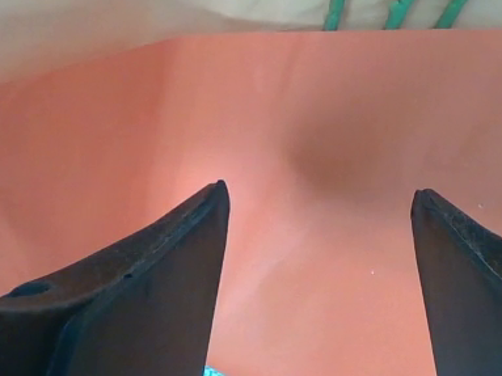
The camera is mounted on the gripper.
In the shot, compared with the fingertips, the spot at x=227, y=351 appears lower.
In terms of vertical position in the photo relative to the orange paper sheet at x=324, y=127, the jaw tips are further down.
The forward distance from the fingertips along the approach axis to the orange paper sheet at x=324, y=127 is 3.9 centimetres.
